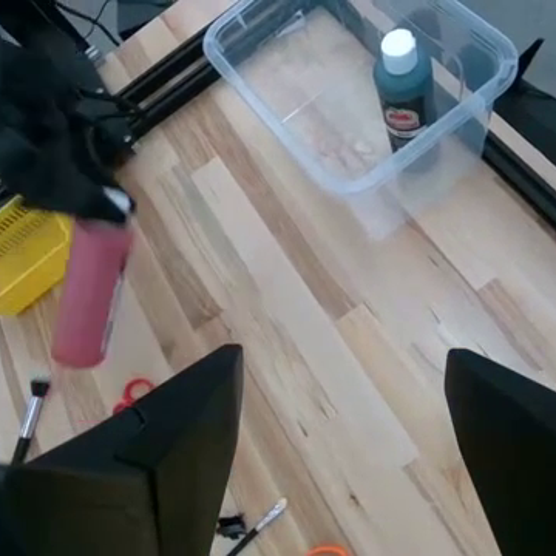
How far must the jaws travel forward to reach the level of the bottle at (101, 238)? [mm]

293 millimetres.

Looking at the image, is the bottle at (101, 238) situated on the gripper's left or right?

Left.

